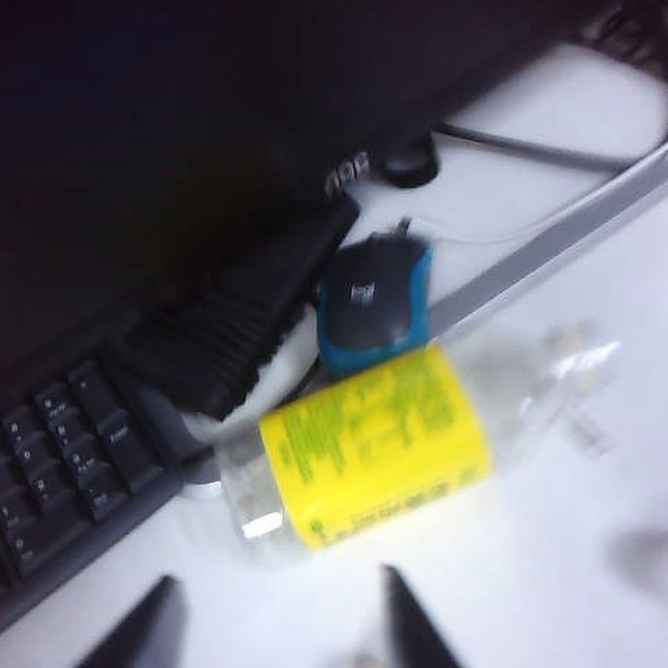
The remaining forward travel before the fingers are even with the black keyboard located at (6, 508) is 15.0 centimetres.
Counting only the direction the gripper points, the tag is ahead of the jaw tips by 13.1 centimetres.
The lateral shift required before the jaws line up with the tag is 2.6 centimetres right.
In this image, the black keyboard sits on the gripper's left.
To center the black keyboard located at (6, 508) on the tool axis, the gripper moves 14.7 centimetres left and 13.1 centimetres down.
